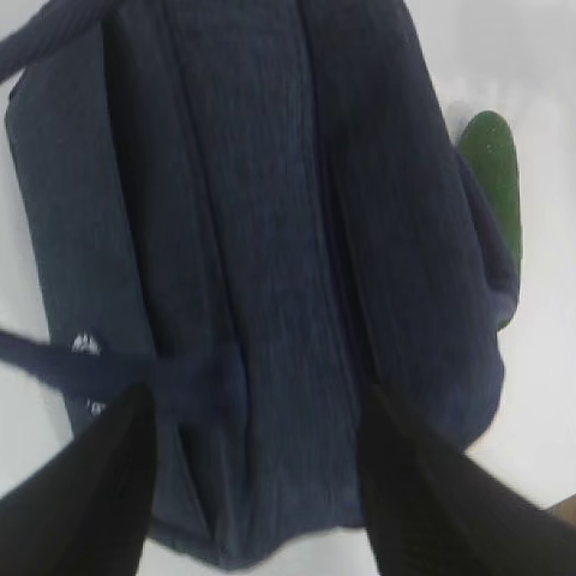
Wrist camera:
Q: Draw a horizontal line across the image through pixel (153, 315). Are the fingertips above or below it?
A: below
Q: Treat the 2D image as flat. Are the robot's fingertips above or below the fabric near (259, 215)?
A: below
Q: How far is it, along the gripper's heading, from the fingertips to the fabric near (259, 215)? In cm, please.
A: roughly 6.1 centimeters
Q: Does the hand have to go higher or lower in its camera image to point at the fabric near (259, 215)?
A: up
